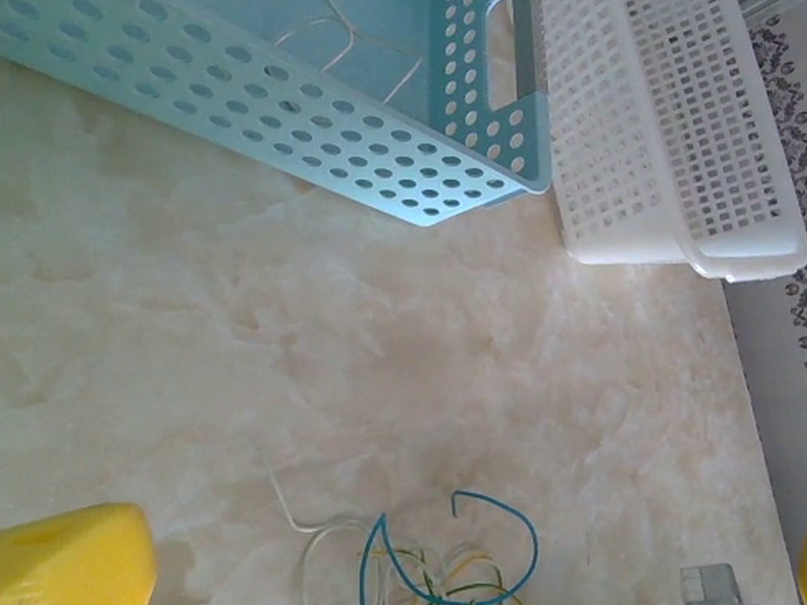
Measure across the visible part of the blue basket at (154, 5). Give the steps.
Actual size ≈ 23.5 cm
Opposite edges: (27, 64), (542, 64)
Apparent size = 542 - 27 = 515 px
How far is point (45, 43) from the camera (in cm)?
22.6
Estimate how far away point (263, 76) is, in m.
0.24
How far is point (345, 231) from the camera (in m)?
0.34
